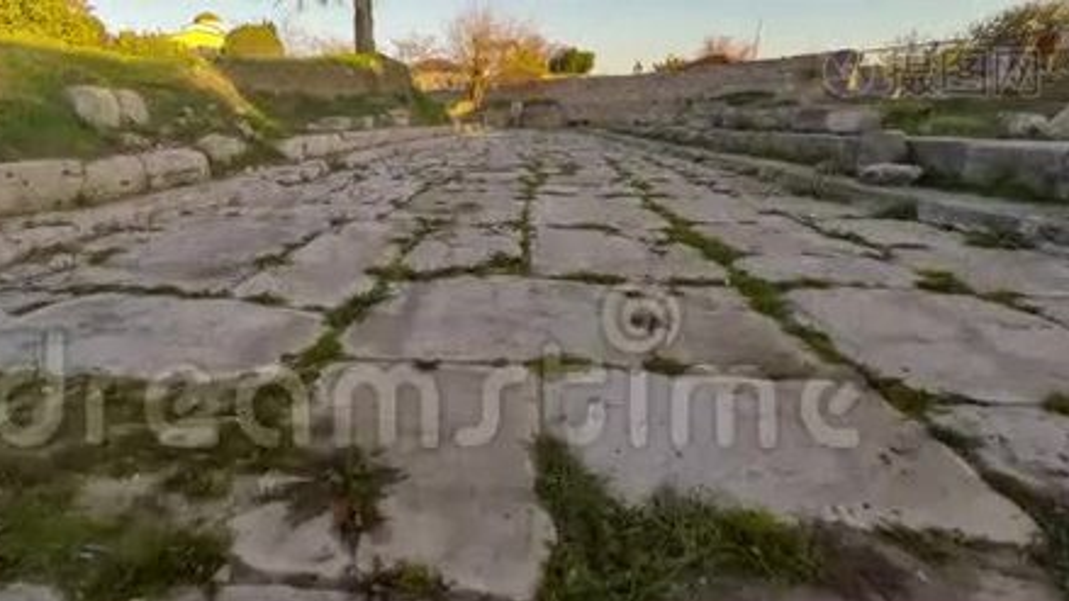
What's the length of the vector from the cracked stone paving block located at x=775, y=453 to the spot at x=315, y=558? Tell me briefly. About 89cm, straight-line.
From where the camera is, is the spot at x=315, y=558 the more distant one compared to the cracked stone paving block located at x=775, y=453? No.
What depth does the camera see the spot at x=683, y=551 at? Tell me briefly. It's roughly 128cm from the lens.
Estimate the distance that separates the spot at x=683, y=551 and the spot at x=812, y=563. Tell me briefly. 19cm or so.
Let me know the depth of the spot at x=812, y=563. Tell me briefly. About 125cm.
